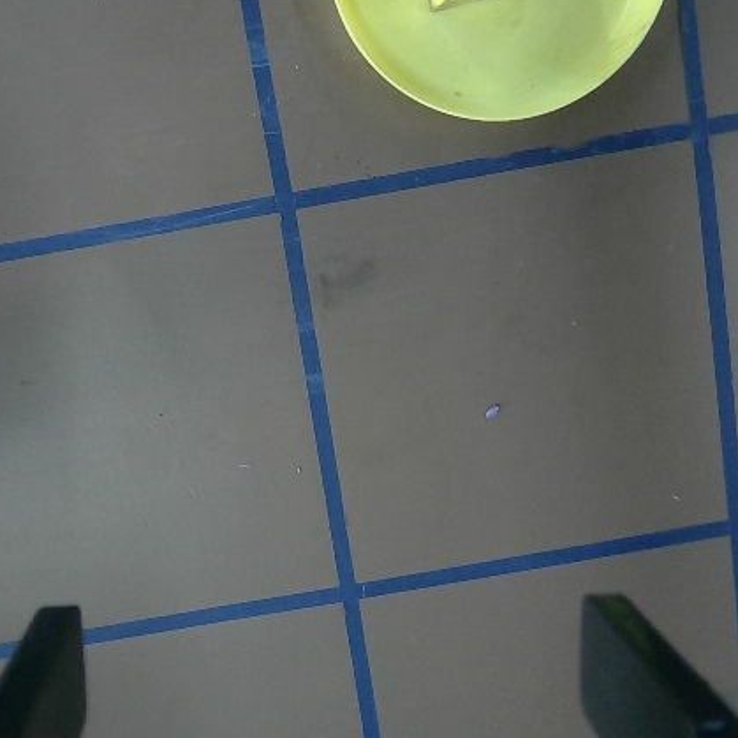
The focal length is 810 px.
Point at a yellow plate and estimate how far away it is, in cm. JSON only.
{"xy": [513, 55], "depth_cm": 45.2}
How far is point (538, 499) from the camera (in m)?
0.492
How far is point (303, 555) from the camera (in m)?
0.496
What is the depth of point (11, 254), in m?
0.467
